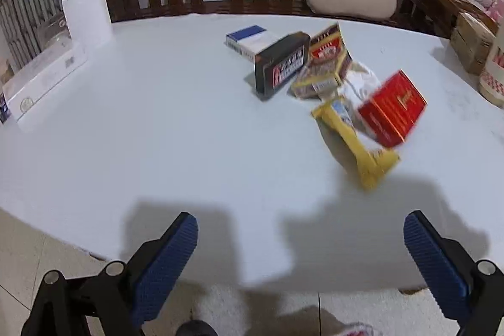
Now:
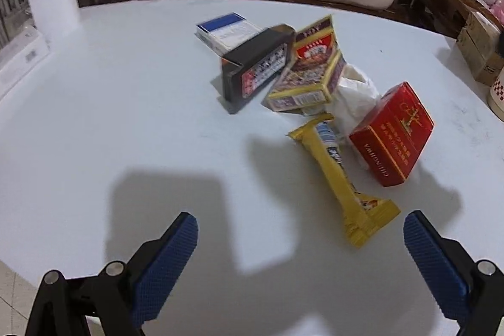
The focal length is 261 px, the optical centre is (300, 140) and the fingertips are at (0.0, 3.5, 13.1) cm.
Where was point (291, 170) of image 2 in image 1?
[315, 140]
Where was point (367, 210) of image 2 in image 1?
[375, 158]
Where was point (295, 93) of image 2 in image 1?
[314, 81]
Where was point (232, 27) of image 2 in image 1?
[256, 36]
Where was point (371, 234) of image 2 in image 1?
[379, 177]
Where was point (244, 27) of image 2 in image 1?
[267, 36]
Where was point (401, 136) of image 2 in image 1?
[398, 109]
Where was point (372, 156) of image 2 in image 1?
[376, 124]
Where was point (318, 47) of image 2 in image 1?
[329, 48]
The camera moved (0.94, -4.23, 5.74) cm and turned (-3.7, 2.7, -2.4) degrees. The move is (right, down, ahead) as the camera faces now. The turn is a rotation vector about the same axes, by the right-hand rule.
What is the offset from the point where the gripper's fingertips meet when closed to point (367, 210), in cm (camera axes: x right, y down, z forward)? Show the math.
Same point in image 1: (375, 158)
Lens distortion: small
With the camera's turn undone = (375, 158) rotated by (3.7, -2.7, 2.4) degrees = (361, 144)
Parallax in y = 144 - 210 = -66 px
Pixels from centre = 144 - 140 = 4 px
Depth = (focal length × move down - pixels from centre × move ahead) / parallax = (261 × (-4.23) - 4 × 5.74) / (-66) = (-1104.03 - 22.96) / (-66) = -1126.99 / (-66) = 17.1 cm
Right of the camera ≈ 4.6 cm
Down from the camera ≈ 4.8 cm
Offset = (right, down, depth) - fingertips = (4.6, 4.8, 17.1) - (0.0, 3.5, 13.1) = (4.6, 1.3, 4.0) cm
Between the fingers? no
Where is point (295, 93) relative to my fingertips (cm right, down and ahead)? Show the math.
Same point in image 1: (314, 81)
Lens distortion: small
With the camera's turn undone = (314, 81) rotated by (3.7, -2.7, 2.4) degrees = (305, 64)
Parallax in y = 64 - 93 = -29 px
Pixels from centre = 64 - 140 = -76 px
Depth = (focal length × move down - pixels from centre × move ahead) / parallax = (261 × (-4.23) - (-76) × 5.74) / (-29) = (-1104.03 - (-436.24)) / (-29) = -667.79 / (-29) = 23.0 cm
Right of the camera = (x - centre x) × depth / focal length = (295 - 300) × 23.0 / 261 = -0.4 cm
Down from the camera = (y - centre y) × depth / focal length = (93 - 140) × 23.0 / 261 = -4.1 cm
Offset = (right, down, depth) - fingertips = (-0.4, -4.1, 23.0) - (0.0, 3.5, 13.1) = (-0.4, -7.6, 9.9) cm
Between the fingers? no
